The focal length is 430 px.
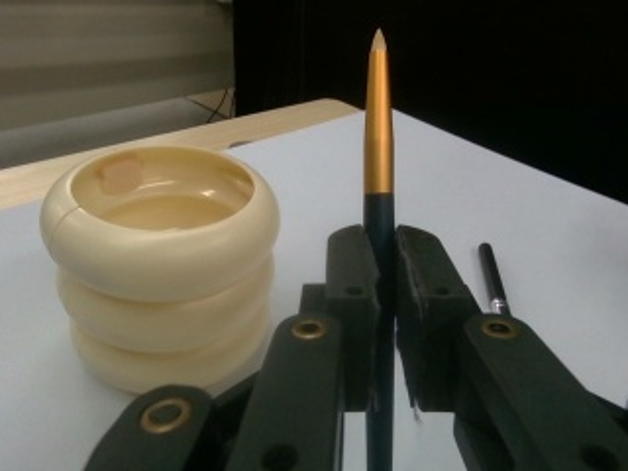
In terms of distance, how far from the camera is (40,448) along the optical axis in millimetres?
191

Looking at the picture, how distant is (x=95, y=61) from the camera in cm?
140.4

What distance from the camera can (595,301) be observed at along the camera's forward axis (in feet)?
1.072

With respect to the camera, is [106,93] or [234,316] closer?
[234,316]

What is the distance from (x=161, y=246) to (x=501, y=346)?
0.134 m

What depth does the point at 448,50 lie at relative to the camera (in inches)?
41.36

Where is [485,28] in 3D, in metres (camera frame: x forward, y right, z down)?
(0.968, 0.401, -0.484)

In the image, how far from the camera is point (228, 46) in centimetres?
179.1

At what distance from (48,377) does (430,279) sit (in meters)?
0.216

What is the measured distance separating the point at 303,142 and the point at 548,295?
303mm

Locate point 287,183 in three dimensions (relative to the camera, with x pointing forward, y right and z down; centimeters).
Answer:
(41.0, -2.5, -5.0)

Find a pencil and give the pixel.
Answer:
(375, 148)

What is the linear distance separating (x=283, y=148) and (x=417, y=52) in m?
0.815

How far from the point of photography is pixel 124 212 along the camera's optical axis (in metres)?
0.235

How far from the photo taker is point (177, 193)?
0.788 ft

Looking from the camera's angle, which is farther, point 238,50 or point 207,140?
point 238,50

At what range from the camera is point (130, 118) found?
1752mm

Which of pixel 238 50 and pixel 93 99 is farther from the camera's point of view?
pixel 93 99
